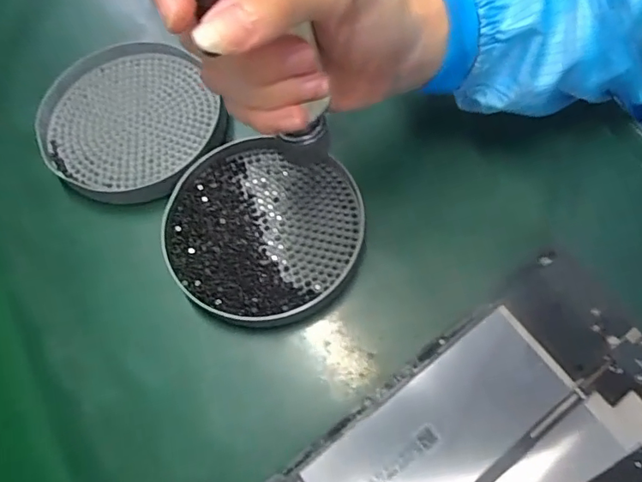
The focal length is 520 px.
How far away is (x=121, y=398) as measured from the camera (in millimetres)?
292

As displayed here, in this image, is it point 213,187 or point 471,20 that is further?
point 213,187

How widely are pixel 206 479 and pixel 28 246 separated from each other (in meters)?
0.179

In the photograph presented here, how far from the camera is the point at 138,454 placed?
0.283 metres

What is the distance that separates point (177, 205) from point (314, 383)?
0.133 meters

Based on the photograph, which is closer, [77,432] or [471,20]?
[471,20]

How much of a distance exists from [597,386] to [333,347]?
0.139 m

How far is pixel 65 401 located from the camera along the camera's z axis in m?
0.292

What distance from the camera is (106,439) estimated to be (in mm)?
288

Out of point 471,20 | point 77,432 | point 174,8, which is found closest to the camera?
point 174,8

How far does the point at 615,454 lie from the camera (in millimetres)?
239

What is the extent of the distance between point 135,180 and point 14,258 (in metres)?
0.084

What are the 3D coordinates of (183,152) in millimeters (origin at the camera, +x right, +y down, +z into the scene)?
(-88, -57, 344)

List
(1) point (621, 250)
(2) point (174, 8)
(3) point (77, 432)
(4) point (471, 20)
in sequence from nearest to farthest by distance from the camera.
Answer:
1. (2) point (174, 8)
2. (4) point (471, 20)
3. (3) point (77, 432)
4. (1) point (621, 250)

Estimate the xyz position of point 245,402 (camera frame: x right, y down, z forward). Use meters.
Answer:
(-0.040, 0.088, 0.291)

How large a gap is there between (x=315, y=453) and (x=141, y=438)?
0.096 metres

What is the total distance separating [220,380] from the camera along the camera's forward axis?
0.296m

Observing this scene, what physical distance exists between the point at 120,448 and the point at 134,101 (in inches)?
8.54

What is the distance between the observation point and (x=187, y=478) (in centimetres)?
27.4

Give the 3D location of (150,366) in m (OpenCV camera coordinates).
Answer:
(-0.092, 0.068, 0.297)

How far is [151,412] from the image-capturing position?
11.39 inches

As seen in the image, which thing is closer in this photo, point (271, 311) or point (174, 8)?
point (174, 8)

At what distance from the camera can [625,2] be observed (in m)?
0.281
